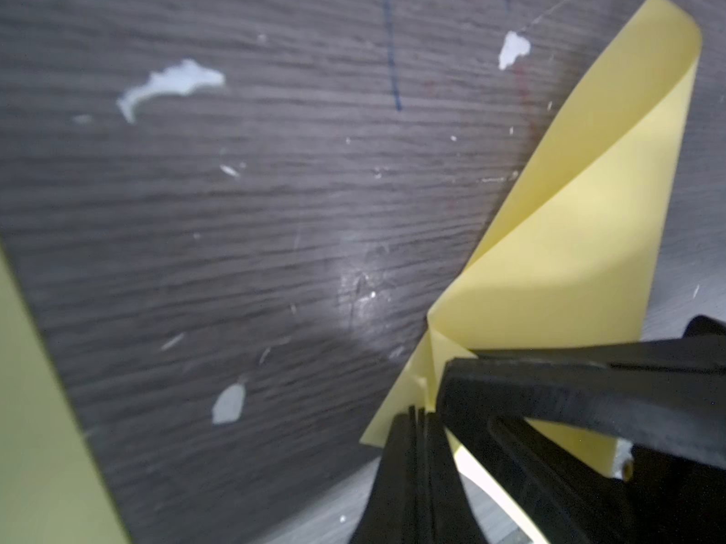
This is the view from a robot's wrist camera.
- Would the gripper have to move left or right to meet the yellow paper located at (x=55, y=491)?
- Left.
